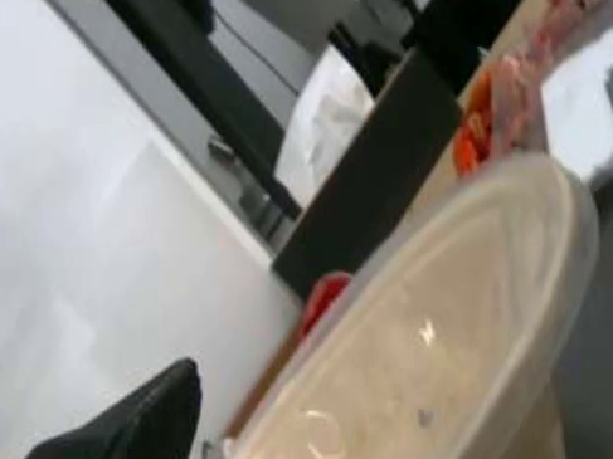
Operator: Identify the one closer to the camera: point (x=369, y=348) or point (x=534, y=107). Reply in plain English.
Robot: Point (x=369, y=348) is closer.
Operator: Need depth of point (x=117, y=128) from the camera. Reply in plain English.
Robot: I'd estimate 697mm.
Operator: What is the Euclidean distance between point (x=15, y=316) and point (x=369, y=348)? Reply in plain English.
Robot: Looks like 562mm.
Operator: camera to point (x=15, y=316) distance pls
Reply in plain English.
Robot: 705mm from the camera.
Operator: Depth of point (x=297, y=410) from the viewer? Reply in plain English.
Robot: Approximately 267mm.
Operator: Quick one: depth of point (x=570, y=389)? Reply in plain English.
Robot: 228mm or so.
